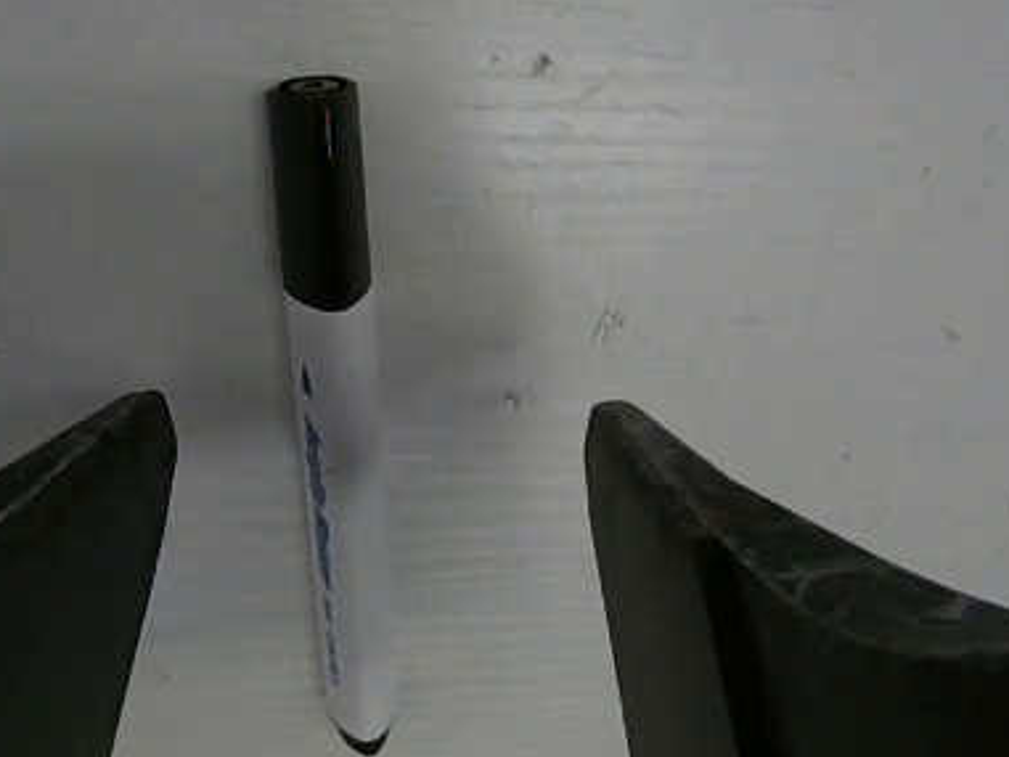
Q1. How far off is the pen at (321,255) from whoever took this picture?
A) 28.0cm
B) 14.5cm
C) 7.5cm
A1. B

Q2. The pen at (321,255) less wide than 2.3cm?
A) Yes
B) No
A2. A

